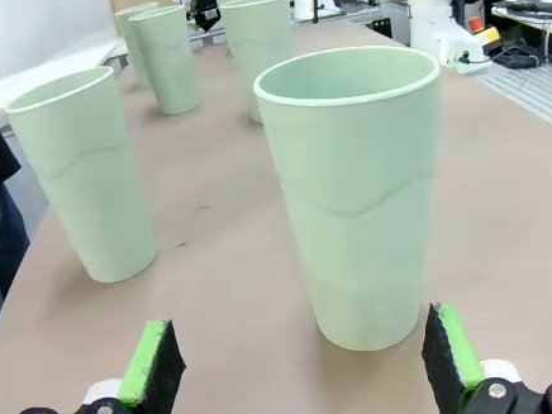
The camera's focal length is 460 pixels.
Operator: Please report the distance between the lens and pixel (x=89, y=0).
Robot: Around 3205 mm.
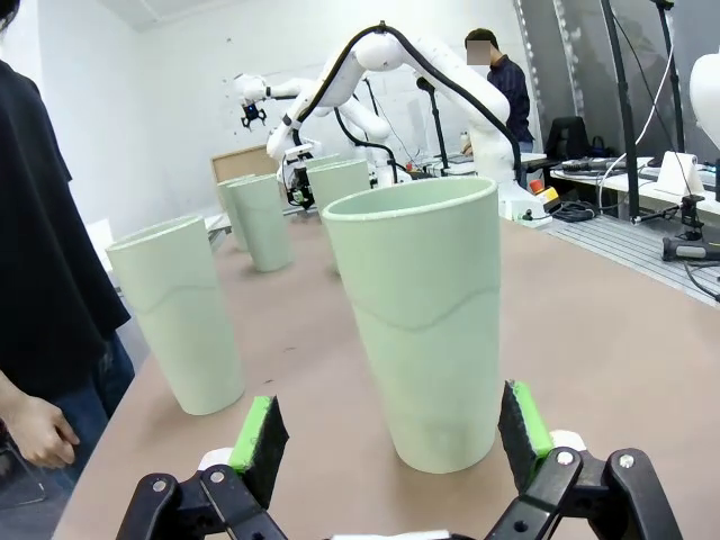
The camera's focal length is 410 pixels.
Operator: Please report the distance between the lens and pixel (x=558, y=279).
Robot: Around 439 mm.
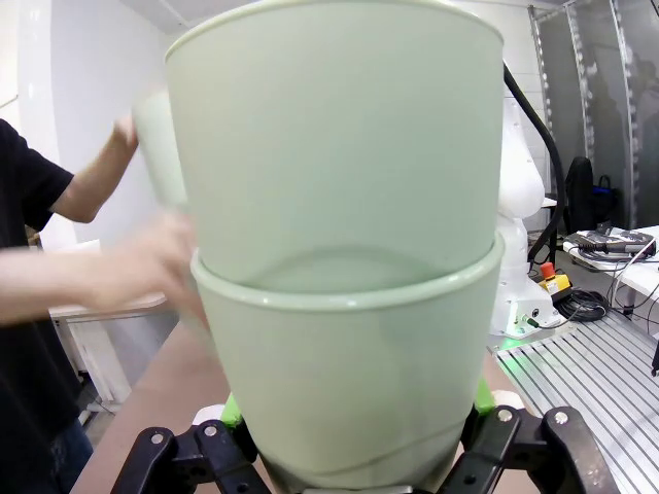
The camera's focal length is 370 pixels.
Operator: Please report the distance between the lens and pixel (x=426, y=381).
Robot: Around 79 mm.
